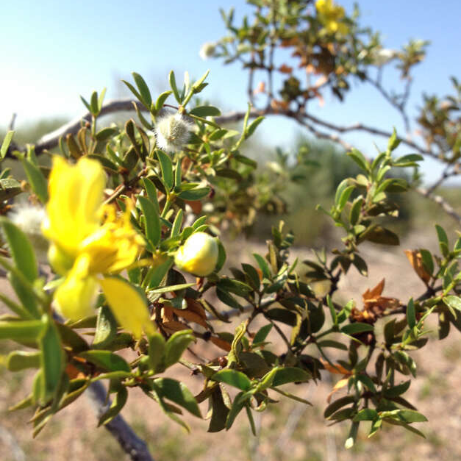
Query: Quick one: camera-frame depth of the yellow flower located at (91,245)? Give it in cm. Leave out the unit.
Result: 6.7
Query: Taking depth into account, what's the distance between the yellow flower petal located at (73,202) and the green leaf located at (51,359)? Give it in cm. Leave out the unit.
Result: 1.8
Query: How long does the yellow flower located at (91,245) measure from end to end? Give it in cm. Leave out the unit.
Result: 2.2
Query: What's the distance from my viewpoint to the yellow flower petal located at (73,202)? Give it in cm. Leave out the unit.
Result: 6.7
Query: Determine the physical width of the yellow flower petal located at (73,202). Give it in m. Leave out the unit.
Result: 0.006
